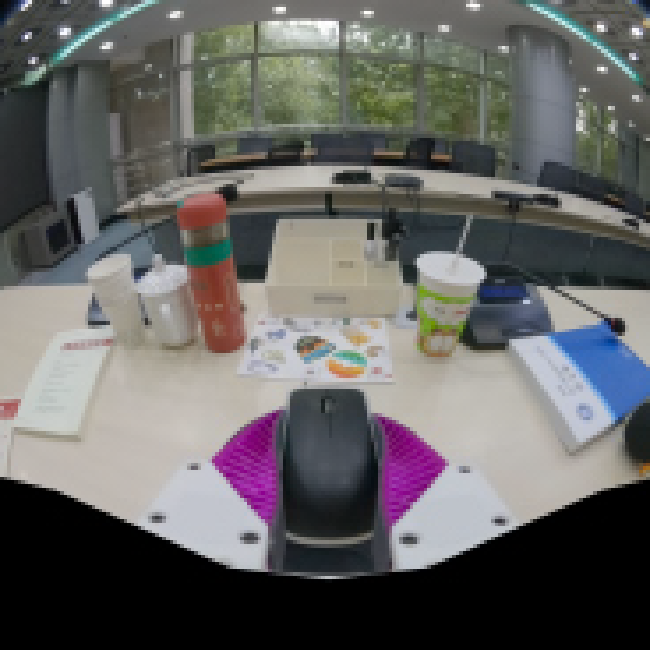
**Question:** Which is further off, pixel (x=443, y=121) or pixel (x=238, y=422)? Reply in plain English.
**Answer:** In terms of distance to the camera, between pixel (x=443, y=121) and pixel (x=238, y=422) the larger belongs to pixel (x=443, y=121).

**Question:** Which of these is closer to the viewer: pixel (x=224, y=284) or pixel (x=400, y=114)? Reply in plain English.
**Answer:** For pixel (x=224, y=284) versus pixel (x=400, y=114), closer to the camera is pixel (x=224, y=284).

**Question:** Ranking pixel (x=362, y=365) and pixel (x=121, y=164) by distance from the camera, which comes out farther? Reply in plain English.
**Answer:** Between pixel (x=362, y=365) and pixel (x=121, y=164), the one lying at greater depth is pixel (x=121, y=164).

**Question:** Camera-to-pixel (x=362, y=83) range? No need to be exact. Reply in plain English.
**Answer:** The range from the camera to pixel (x=362, y=83) is 3.7 m.

